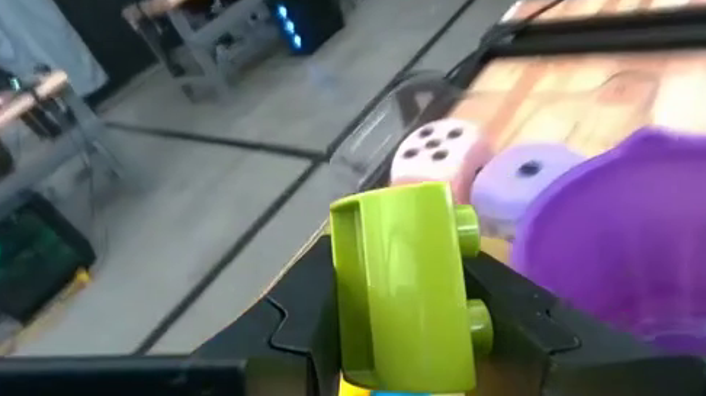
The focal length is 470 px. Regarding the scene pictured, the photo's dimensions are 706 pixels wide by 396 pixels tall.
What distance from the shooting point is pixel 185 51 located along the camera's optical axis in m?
3.373

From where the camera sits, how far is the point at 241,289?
191.4cm

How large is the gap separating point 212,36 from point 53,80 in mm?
1097

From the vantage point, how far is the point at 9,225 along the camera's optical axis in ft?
7.580

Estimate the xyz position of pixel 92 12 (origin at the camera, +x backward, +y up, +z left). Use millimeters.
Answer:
(-4179, 1685, 2364)

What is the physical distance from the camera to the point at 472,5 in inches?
119.65

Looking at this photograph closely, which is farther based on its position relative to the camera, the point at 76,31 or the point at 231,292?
the point at 76,31

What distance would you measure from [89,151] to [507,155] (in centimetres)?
317.7

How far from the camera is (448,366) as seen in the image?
7.3 centimetres

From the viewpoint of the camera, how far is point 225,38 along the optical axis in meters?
3.524

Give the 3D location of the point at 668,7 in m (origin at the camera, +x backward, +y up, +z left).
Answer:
(-0.589, 0.246, -0.408)

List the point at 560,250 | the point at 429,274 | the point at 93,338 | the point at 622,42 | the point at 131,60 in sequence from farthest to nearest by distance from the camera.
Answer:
the point at 131,60
the point at 93,338
the point at 622,42
the point at 560,250
the point at 429,274

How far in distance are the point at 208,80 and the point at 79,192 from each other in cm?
125.9

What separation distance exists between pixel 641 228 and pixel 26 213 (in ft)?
9.007

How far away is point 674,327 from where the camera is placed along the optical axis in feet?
1.036

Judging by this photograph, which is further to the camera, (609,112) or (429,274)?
(609,112)

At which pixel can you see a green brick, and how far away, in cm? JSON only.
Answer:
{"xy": [400, 287], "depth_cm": 7.7}

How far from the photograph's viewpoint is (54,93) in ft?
8.206
